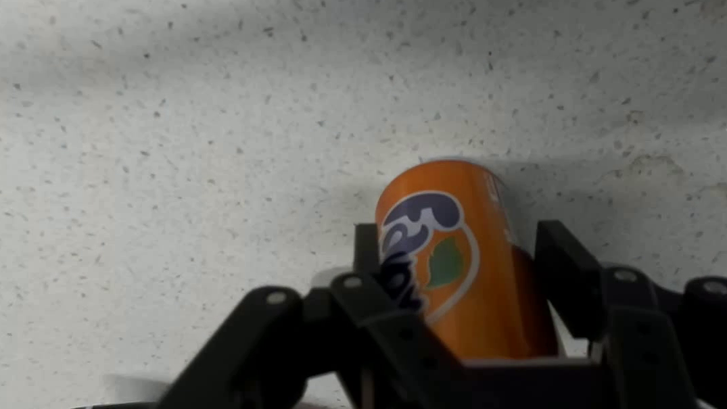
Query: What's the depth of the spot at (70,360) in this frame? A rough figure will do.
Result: 29 cm
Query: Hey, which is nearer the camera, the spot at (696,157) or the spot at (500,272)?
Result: the spot at (500,272)
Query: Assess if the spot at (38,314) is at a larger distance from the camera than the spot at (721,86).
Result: yes
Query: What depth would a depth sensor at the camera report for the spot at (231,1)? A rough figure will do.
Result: 16 cm
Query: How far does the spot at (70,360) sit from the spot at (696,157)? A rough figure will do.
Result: 33 cm
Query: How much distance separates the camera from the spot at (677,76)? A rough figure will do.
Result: 17 cm
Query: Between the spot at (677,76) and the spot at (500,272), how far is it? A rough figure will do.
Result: 10 cm
